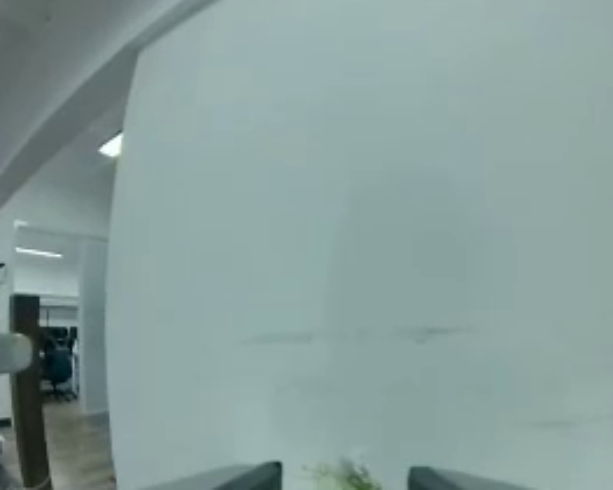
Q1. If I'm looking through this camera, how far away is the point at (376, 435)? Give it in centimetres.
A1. Depth: 54.0 centimetres.

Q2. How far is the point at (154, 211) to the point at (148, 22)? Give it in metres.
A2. It's about 0.809 metres.

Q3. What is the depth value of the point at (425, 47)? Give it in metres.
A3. It's 0.653 metres away.

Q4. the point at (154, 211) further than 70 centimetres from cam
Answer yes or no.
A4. yes

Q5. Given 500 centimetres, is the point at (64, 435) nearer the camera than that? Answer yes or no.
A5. yes

